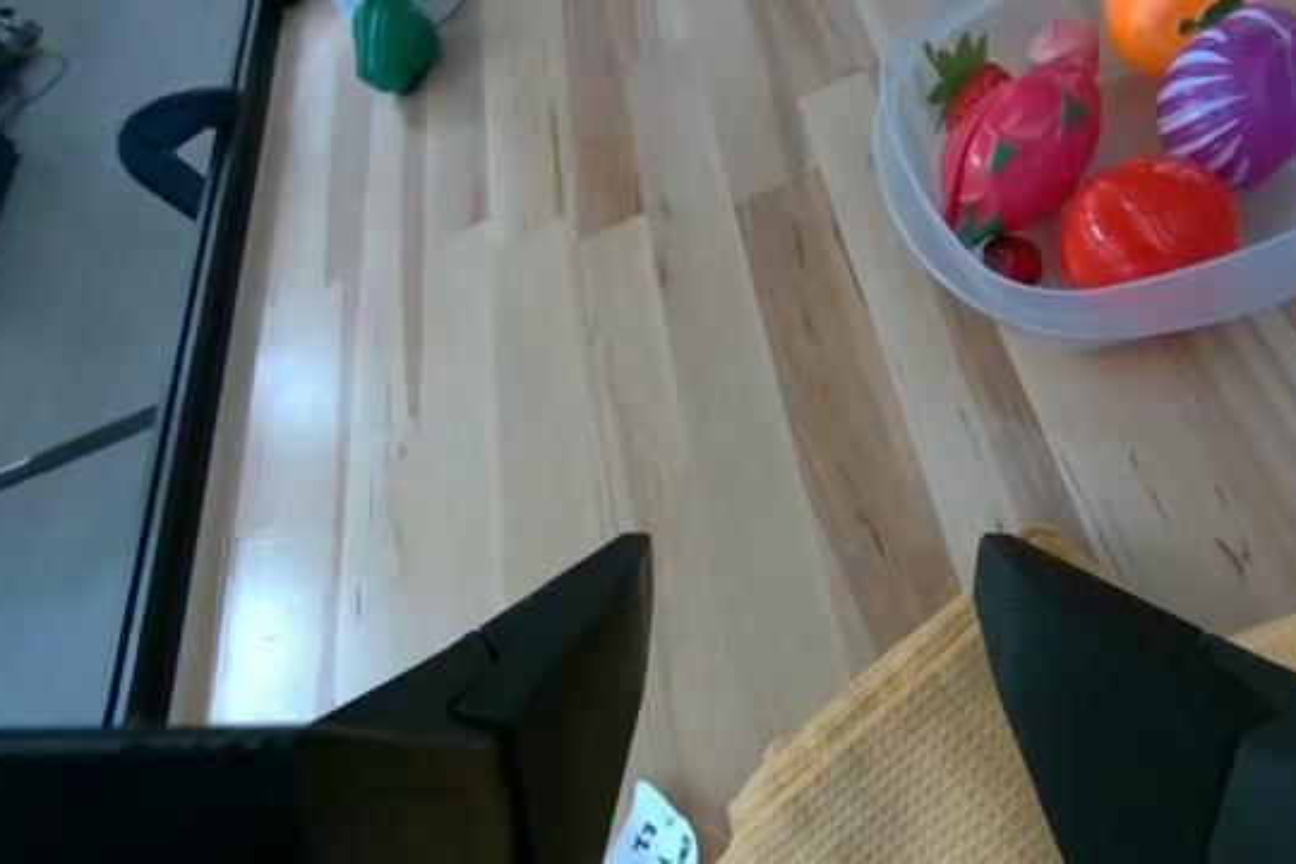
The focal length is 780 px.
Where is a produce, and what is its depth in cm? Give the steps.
Location: (1018, 152)
Edges: (945, 140), (1101, 126)
Apparent size = √((1101 - 945)² + (140 - 126)²) = 157 px
True size ≈ 5.5 cm
Depth = focal length · true size / apparent size = 780 · 5.5 / 157 = 27.3 cm
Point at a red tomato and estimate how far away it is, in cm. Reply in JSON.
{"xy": [1150, 219], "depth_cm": 25.1}
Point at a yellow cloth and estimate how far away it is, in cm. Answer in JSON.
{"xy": [894, 783], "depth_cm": 21.4}
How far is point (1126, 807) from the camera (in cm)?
7.3
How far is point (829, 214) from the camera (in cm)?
35.4
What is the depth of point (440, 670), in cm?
6.6
